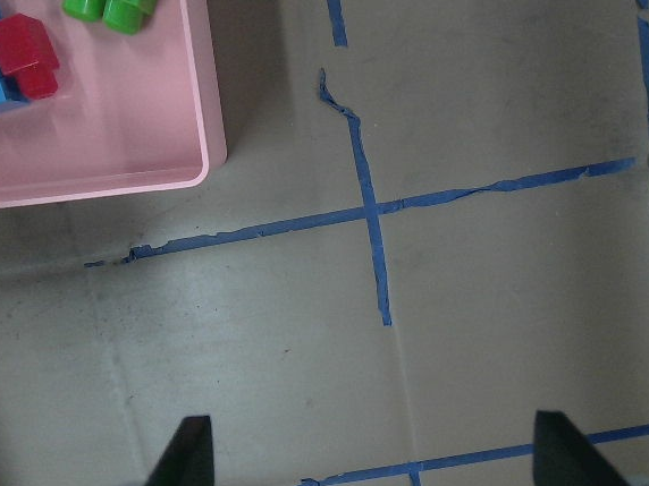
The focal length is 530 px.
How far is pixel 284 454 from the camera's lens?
48.5 cm

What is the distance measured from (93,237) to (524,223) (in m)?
0.365

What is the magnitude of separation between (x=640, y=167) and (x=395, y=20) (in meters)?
0.234

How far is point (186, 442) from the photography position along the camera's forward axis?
12.9cm

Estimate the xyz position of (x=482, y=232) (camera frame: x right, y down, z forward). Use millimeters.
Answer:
(133, -9, 442)

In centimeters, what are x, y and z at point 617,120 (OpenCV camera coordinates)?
(23.8, -9.9, 42.2)

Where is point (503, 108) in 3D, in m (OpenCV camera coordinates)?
(0.144, -0.109, 0.423)

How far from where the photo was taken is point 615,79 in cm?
41.7

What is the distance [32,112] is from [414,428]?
42.5 cm

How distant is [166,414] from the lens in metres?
0.481

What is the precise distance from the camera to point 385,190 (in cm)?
43.8

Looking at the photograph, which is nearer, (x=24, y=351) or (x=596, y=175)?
(x=596, y=175)

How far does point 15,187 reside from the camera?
0.445 m

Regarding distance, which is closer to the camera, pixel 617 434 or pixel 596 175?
pixel 596 175

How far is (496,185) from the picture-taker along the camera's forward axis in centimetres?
43.5

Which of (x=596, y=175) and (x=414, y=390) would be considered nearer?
(x=596, y=175)

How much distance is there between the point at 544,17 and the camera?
0.409 metres

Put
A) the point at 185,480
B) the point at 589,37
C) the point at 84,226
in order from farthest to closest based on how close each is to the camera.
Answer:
the point at 84,226 > the point at 589,37 > the point at 185,480

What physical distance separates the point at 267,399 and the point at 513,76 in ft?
1.133

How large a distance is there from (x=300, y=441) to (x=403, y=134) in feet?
0.945

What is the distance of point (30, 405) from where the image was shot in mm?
484

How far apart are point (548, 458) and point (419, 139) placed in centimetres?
32.7

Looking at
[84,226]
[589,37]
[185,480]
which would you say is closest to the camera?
[185,480]
